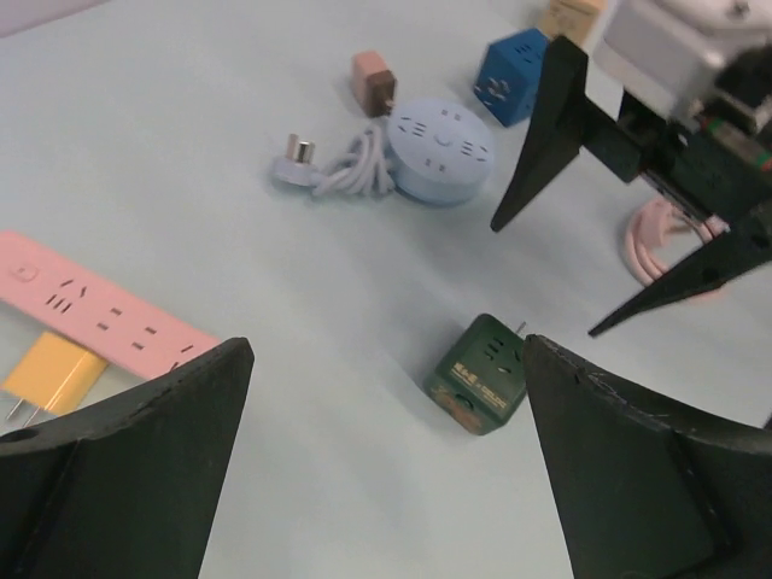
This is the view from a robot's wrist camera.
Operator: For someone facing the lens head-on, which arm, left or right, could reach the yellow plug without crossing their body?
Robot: right
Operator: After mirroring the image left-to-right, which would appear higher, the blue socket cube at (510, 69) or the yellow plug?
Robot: the blue socket cube
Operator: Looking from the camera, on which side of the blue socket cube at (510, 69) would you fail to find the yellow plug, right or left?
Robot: right
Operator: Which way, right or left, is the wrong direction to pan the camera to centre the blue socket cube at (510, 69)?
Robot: left
